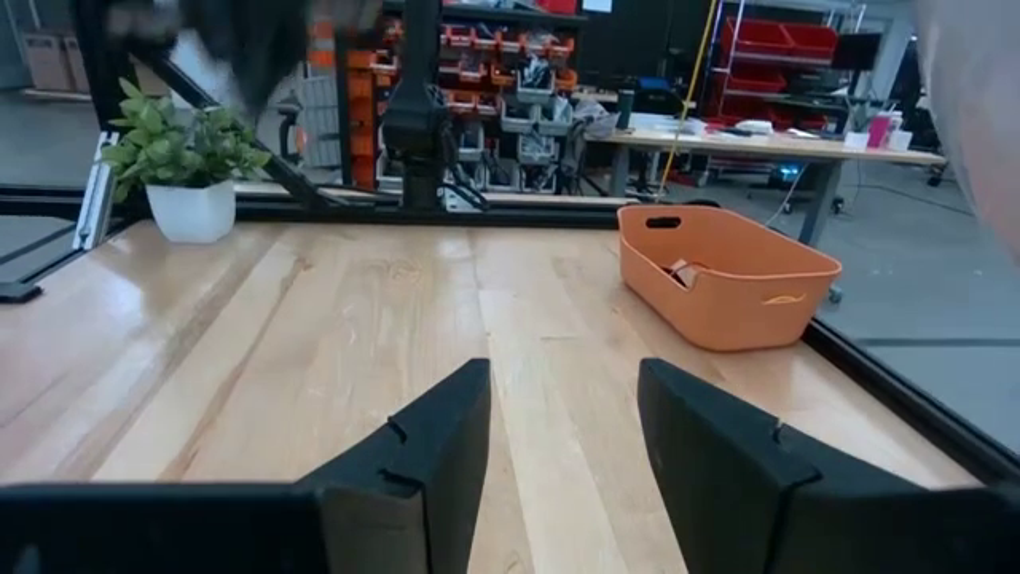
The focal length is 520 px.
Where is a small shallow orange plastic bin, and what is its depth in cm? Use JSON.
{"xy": [741, 300], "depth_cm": 42.1}
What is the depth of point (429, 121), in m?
0.652
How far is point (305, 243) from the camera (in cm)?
61.5
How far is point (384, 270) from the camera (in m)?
0.559
